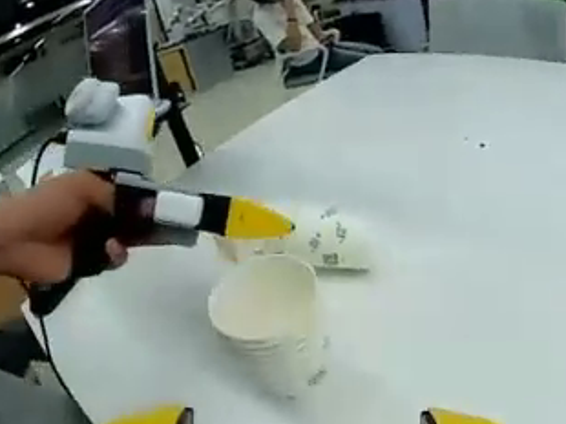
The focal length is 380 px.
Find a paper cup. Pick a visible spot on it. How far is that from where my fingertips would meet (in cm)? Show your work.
Where the fingertips would meet: pixel (335, 382), depth ≈ 12.8 cm
Paper cup: pixel (262, 306), depth ≈ 26.8 cm
Forward = object depth - fingertip depth = 26.8 - 12.8 = 14.0 cm
Right of the fingertips ≈ -4.1 cm
Down from the fingertips ≈ 0.2 cm
Distance = sqrt(forward^2 + right^2 + down^2) = sqrt(14.0^2 + (-4.1)^2 + 0.2^2) = 14.6 cm
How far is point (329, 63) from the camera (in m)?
1.842
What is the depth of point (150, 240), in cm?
28.1
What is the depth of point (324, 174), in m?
0.583
